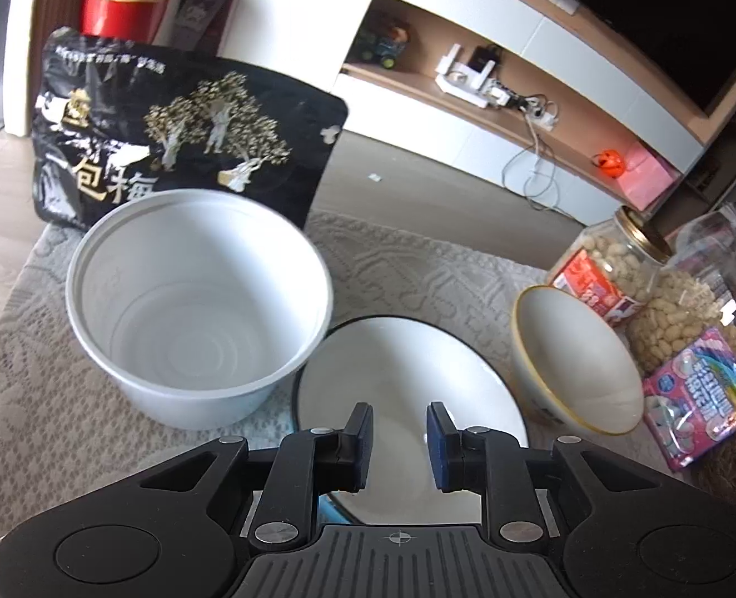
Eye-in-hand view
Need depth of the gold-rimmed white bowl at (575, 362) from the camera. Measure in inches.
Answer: The gold-rimmed white bowl at (575, 362) lies at roughly 14.7 inches from the camera.
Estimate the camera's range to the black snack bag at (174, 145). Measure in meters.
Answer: The distance between the lens and the black snack bag at (174, 145) is 0.239 meters.
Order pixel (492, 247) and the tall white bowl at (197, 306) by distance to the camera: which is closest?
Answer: Of pixel (492, 247) and the tall white bowl at (197, 306), the one in front from the camera's view is the tall white bowl at (197, 306).
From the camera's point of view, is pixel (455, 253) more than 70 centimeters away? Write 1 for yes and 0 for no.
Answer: 0
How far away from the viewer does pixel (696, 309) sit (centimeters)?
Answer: The camera sees pixel (696, 309) at a depth of 40.8 centimeters.
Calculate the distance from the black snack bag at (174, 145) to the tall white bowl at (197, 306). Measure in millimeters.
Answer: The black snack bag at (174, 145) and the tall white bowl at (197, 306) sit about 117 millimeters from each other.
